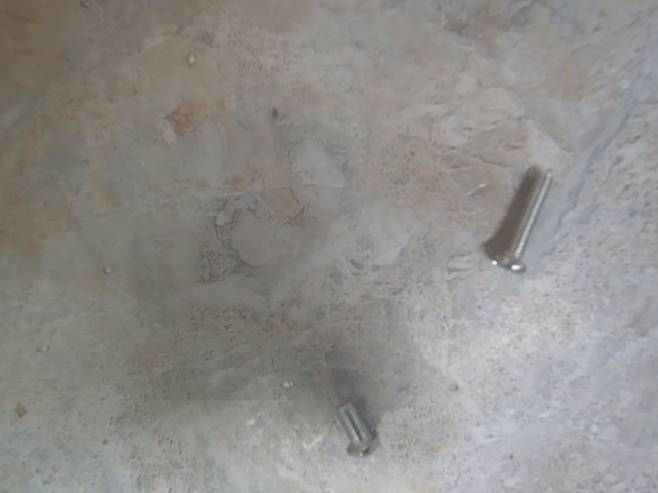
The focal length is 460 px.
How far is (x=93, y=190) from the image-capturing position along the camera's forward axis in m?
0.106

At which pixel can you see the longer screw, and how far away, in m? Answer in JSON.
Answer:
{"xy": [519, 219], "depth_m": 0.106}

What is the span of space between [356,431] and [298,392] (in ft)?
0.058

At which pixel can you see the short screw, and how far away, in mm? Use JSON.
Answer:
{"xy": [356, 429], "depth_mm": 116}

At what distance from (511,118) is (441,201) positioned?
0.88 inches

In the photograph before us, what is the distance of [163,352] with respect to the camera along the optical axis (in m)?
0.113

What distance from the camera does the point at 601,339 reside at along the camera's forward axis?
11.1 cm

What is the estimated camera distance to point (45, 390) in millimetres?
116

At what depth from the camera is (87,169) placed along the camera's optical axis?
0.345 ft

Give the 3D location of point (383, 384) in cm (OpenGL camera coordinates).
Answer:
(1.3, -3.3, -11.4)

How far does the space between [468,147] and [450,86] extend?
0.013 m

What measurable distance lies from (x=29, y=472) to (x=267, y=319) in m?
0.077

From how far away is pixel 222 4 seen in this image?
98 millimetres

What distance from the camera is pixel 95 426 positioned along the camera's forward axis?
0.117 meters

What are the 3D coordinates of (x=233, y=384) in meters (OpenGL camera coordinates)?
(-0.024, -0.033, -0.115)

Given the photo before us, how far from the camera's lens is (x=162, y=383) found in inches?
4.52
